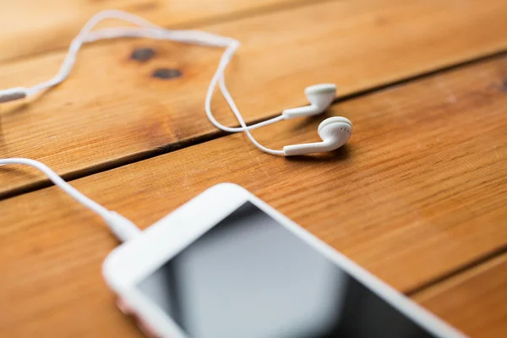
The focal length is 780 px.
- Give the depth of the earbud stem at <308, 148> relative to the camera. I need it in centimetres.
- 36.7 centimetres
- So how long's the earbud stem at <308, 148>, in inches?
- 0.9 inches
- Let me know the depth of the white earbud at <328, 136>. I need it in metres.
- 0.367 metres
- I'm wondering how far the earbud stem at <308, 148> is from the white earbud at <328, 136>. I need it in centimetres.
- 1.1 centimetres
